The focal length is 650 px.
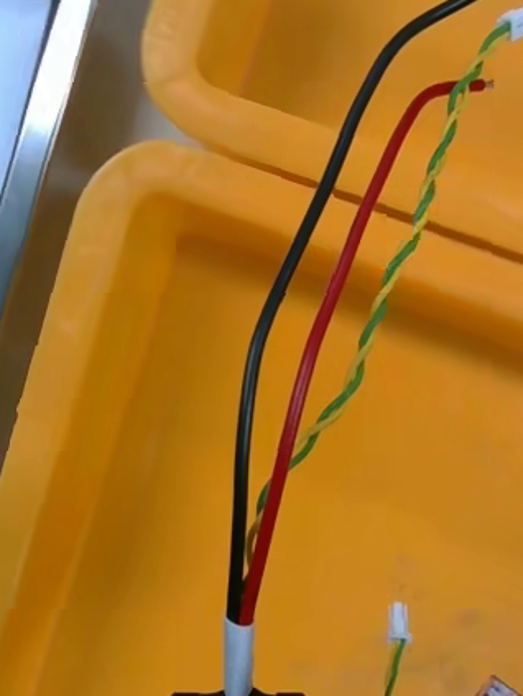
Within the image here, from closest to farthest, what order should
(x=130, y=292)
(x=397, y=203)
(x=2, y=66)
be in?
(x=397, y=203)
(x=130, y=292)
(x=2, y=66)

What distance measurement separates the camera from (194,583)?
266 millimetres

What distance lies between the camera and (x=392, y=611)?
10.30 inches

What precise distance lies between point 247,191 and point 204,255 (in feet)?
0.23

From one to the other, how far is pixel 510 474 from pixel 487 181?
0.373 ft

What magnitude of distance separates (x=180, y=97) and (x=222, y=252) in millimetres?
74

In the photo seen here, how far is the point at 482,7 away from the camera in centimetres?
24.7

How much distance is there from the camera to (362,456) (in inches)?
10.20

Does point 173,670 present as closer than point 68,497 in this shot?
No

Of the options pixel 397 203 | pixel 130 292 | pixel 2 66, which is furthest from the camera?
pixel 2 66

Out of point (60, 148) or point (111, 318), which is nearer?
point (111, 318)

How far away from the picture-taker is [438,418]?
0.26m

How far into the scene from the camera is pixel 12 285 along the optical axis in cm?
23.1

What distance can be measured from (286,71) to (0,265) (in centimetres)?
12.8

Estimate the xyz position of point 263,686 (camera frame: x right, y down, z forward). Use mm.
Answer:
(1, 145, 267)

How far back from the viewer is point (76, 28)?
222 mm

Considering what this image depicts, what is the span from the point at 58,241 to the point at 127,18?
0.289 feet

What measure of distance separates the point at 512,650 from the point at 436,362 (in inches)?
4.94

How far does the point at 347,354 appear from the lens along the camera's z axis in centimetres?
25.7

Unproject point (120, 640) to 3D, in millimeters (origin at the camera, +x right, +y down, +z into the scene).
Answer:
(-61, 126, 269)

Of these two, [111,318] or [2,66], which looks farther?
[2,66]

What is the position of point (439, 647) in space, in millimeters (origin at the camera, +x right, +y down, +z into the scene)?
(75, 125, 263)

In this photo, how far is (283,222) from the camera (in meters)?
0.19
